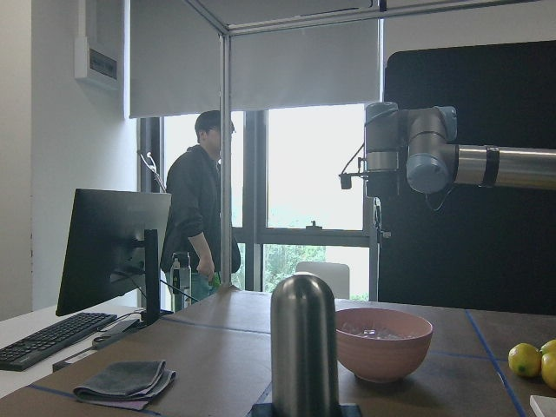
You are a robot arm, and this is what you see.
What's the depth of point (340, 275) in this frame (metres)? approximately 2.38m
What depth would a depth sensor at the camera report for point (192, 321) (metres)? approximately 1.06m
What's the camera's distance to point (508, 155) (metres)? approximately 0.73m
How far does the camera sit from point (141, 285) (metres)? approximately 1.27m
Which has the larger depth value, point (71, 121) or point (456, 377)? point (71, 121)
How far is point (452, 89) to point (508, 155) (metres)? approximately 1.58m
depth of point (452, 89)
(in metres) approximately 2.13m
